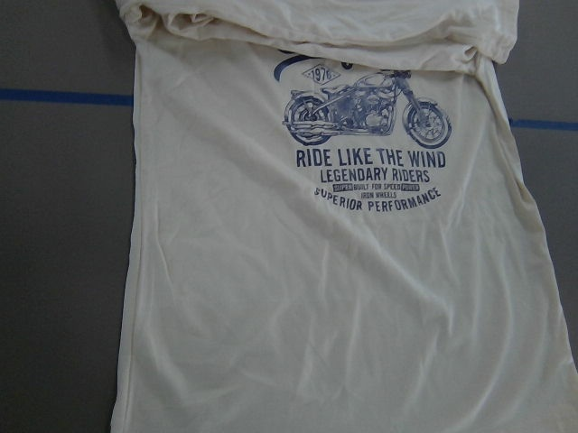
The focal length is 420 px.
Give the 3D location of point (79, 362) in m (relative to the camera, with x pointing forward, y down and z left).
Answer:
(0.309, 0.106, 0.155)

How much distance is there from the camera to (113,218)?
1.100 ft

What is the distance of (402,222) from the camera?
1.266ft

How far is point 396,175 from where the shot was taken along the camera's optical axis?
39.7cm

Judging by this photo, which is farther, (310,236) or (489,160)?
(489,160)

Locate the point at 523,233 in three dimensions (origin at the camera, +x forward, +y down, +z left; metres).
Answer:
(0.419, 0.014, -0.233)

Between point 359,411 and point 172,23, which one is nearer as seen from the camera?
point 359,411

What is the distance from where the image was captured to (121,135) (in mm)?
351

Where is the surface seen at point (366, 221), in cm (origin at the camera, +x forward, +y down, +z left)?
(37.9, 0.2, -6.9)

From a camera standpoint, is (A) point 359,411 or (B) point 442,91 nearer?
(A) point 359,411

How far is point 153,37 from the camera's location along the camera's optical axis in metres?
0.375

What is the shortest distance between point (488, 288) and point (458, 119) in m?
0.171

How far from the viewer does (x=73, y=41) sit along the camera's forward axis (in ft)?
1.172

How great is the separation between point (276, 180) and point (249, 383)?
0.169 m

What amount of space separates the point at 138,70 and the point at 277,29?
0.442ft

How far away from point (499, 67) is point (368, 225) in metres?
0.253

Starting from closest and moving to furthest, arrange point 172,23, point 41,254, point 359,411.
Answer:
point 41,254
point 359,411
point 172,23

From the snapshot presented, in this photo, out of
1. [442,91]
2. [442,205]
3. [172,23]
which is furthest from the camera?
[442,91]

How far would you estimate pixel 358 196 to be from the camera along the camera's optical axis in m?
0.385

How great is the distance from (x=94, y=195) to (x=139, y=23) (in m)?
0.160

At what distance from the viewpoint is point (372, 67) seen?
0.423m

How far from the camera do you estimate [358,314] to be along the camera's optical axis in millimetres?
362

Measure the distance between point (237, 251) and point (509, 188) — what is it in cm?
28.2
